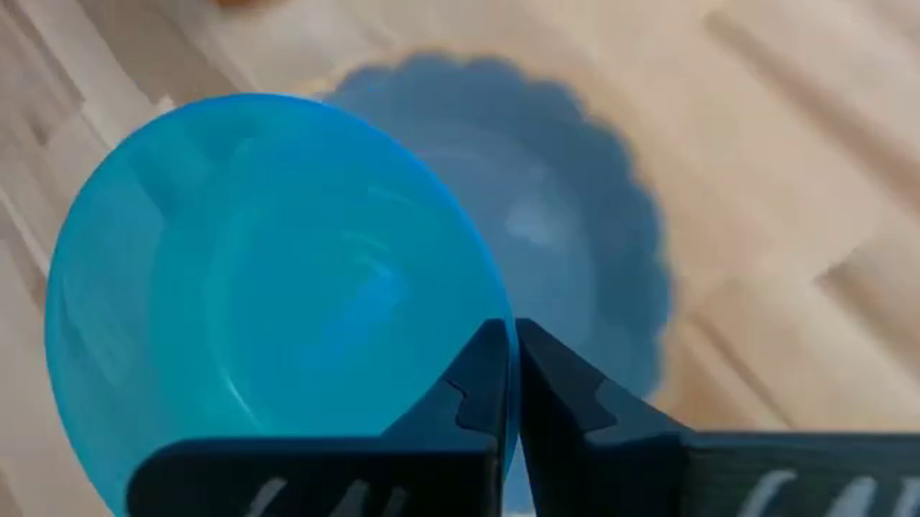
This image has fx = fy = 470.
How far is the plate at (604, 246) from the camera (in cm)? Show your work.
Actual span ~ 18.3 cm
Opposite edges: (415, 54), (662, 330)
Span in pixels = sqrt((662 - 415)**2 + (330 - 54)**2) = 370 px
Distance = focal length * actual span / span in pixels = 470 * 18.3 / 370 = 23.2 cm
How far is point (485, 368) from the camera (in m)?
0.079
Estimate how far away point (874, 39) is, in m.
0.198
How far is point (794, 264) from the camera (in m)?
0.201
